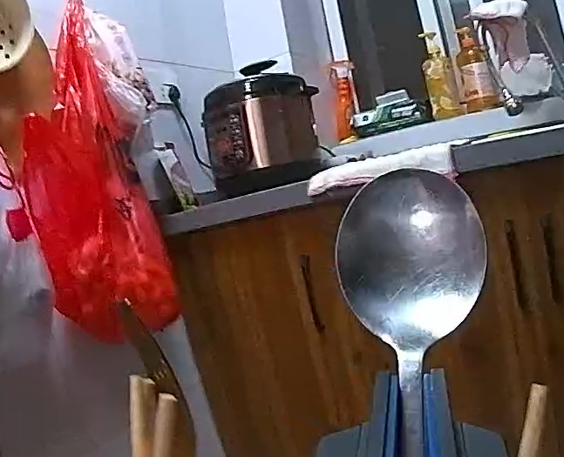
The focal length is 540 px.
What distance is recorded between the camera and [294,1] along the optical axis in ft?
5.111

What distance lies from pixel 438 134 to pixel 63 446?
1199 mm

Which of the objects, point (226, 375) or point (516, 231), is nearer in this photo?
point (516, 231)

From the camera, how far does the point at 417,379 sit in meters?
0.114

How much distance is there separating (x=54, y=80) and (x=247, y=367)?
0.742 m

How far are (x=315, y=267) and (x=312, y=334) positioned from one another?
14.0cm

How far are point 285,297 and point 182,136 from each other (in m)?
0.521

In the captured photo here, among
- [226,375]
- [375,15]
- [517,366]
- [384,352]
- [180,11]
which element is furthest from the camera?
[375,15]

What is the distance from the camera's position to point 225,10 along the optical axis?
5.175 ft

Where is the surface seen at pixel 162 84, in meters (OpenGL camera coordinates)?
(-0.315, 0.365, -1.321)

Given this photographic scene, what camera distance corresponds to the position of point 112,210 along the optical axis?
0.970 meters

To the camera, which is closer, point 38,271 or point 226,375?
point 38,271

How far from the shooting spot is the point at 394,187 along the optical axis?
5.83 inches

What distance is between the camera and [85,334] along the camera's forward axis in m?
0.976

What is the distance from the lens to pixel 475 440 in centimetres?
8.9

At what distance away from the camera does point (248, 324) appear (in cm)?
114.5

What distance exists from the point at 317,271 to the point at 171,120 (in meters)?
0.570

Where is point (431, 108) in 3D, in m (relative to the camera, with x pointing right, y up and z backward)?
(0.416, 0.349, -1.469)

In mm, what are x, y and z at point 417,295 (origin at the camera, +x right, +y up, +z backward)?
(34, -17, -133)

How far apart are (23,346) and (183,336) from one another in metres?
0.504

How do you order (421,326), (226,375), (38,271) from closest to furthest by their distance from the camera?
(421,326), (38,271), (226,375)

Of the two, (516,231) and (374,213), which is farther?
(516,231)

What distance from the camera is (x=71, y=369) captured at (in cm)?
92.8
